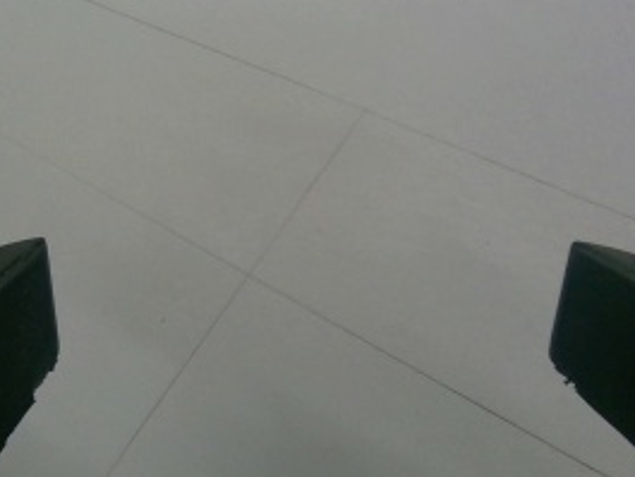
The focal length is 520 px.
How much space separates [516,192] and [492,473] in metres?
0.103

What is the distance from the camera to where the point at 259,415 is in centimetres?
17.0

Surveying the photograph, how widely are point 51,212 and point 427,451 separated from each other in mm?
168

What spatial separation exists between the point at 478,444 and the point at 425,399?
20 mm

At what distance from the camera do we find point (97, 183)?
213mm

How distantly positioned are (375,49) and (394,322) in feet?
0.445

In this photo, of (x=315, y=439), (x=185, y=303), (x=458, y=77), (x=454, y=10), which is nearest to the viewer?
(x=315, y=439)

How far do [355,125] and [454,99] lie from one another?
45 mm

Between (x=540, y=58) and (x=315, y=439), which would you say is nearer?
(x=315, y=439)

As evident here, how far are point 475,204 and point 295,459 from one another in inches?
4.54

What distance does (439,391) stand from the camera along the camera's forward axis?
175mm

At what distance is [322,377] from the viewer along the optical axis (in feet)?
0.579

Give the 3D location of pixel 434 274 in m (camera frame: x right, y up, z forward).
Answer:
(0.042, -0.013, 0.195)

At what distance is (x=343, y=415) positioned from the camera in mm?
170

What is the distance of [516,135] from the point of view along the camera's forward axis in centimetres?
22.6

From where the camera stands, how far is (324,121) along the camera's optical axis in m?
0.229

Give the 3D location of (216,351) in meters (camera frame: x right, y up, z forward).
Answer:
(-0.035, -0.039, 0.180)

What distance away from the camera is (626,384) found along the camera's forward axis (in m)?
0.082

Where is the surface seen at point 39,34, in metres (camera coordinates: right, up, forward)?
(-0.147, 0.108, 0.257)

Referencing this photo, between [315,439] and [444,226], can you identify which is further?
[444,226]

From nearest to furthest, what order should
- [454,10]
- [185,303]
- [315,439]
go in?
[315,439], [185,303], [454,10]

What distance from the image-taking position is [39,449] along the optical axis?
6.37 inches

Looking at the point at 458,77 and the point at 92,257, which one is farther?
the point at 458,77
